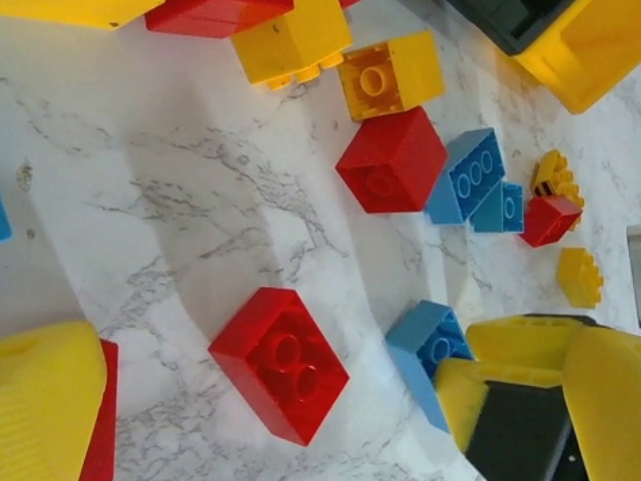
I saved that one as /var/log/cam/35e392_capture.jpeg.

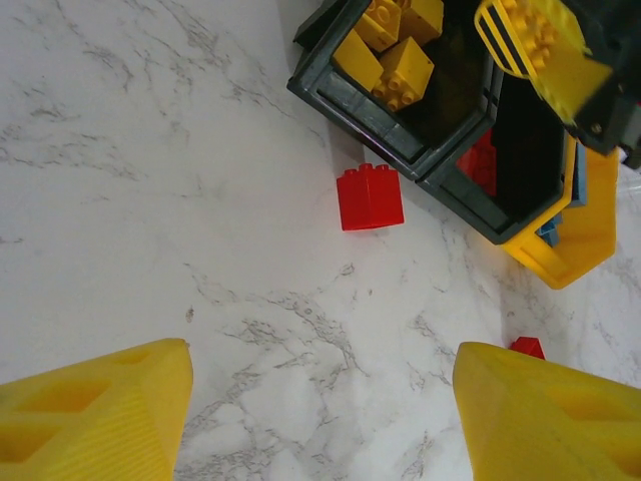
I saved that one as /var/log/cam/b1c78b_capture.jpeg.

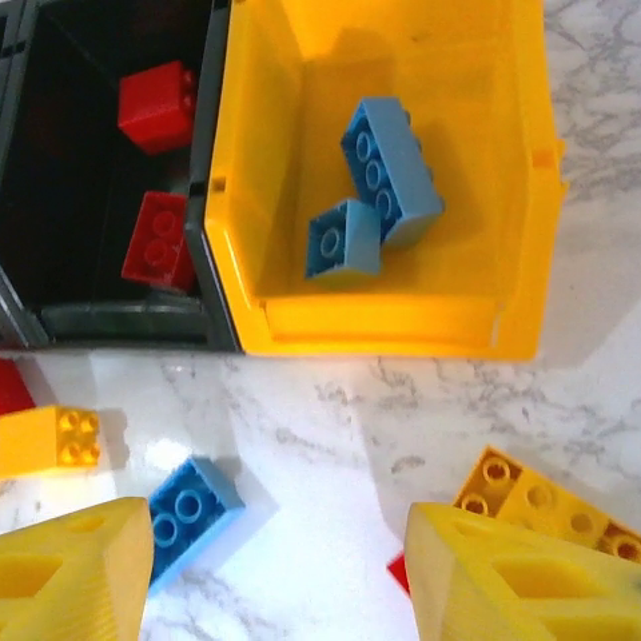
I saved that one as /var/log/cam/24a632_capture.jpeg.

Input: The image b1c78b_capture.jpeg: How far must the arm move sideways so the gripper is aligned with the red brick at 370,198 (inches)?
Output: 1.2in right
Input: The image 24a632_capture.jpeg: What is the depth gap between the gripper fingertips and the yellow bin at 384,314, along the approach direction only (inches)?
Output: 4.8in
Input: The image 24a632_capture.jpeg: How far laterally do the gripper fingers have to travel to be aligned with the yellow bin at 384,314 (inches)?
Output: 1.6in right
